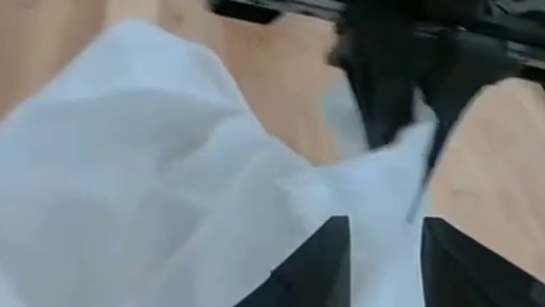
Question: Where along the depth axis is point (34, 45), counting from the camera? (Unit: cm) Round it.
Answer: 34

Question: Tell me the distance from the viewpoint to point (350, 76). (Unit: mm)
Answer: 211

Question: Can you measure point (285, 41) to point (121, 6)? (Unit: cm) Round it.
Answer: 14

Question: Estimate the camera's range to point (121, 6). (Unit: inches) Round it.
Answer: 16

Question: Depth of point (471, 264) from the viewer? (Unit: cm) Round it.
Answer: 7

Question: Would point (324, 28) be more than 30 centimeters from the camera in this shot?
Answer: yep

